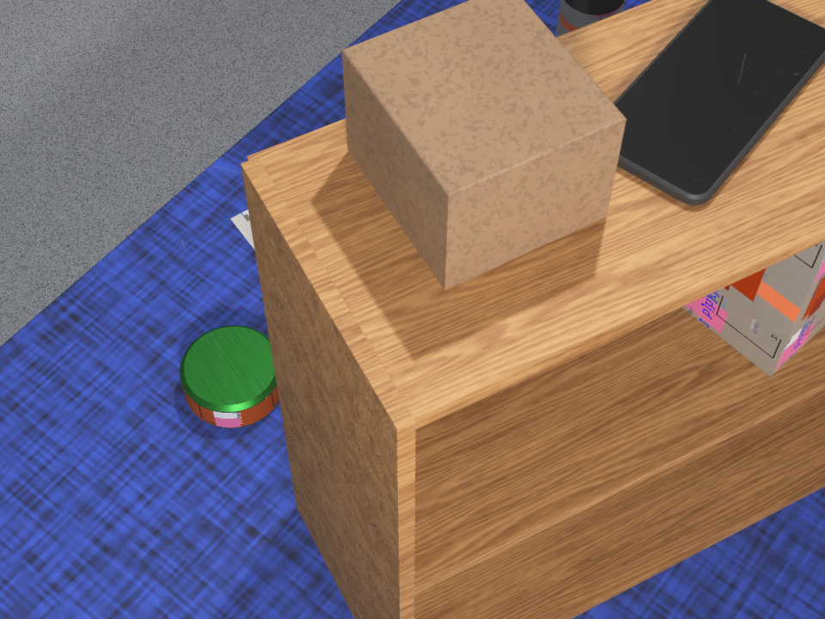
**Question:** How far off is the surface at (9, 499) from whoever took this picture?
**Answer:** about 1.060 meters

**Question:** How much farther off is the surface at (407, 3) than the box @ (480, 135)?
**Answer:** about 0.767 meters

**Question:** Could you tell me how far apart the can @ (229, 376) and the box @ (480, 135) really are?
**Answer:** about 0.522 meters

**Question:** Please report the distance between the lens and the can @ (229, 376).
**Answer:** about 1.084 meters

**Question:** What is the distance between the surface at (9, 499) and the surface at (407, 3), measured point to point?
**Answer:** about 0.658 meters

**Question:** What's the range from the camera to the surface at (666, 542)?
**Answer:** about 1.030 meters

**Question:** For the surface at (610, 513) and the surface at (352, 203), how much farther from the camera is the first?
**Answer:** about 0.353 meters

**Question:** What is the true 3D distance from the surface at (352, 203) to the surface at (791, 449)?
**Answer:** about 0.543 meters

